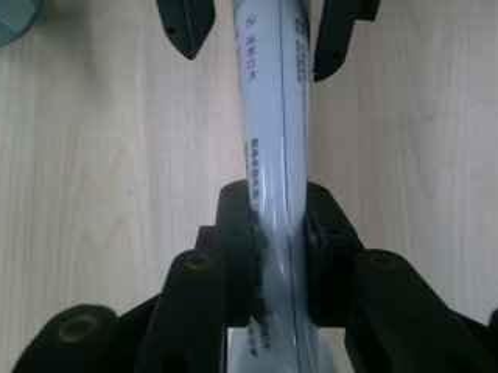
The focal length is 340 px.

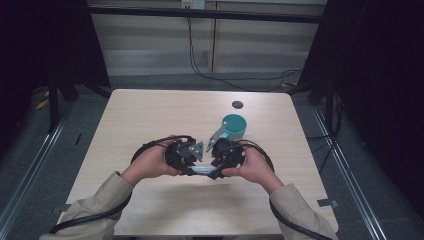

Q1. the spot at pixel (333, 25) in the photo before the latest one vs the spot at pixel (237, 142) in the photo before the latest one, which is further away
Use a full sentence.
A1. From the camera's viewpoint, the farther of the spot at pixel (333, 25) in the photo before the latest one and the spot at pixel (237, 142) in the photo before the latest one is the spot at pixel (237, 142) in the photo before the latest one.

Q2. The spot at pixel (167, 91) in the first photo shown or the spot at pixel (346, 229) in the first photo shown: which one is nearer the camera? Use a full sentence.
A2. Measured from the camera, the closer of the spot at pixel (167, 91) in the first photo shown and the spot at pixel (346, 229) in the first photo shown is the spot at pixel (346, 229) in the first photo shown.

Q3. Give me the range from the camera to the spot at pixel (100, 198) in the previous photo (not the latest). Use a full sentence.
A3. From the lens, the spot at pixel (100, 198) in the previous photo (not the latest) is about 187 millimetres away.

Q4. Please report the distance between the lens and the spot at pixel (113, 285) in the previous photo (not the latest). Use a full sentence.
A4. The spot at pixel (113, 285) in the previous photo (not the latest) lies at roughly 184 millimetres from the camera.

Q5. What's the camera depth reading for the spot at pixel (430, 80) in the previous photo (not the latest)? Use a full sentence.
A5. The camera's distance to the spot at pixel (430, 80) in the previous photo (not the latest) comes out to 182 millimetres.

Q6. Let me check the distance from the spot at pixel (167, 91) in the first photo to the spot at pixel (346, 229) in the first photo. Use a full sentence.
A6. The distance of the spot at pixel (167, 91) in the first photo from the spot at pixel (346, 229) in the first photo is about 150 millimetres.

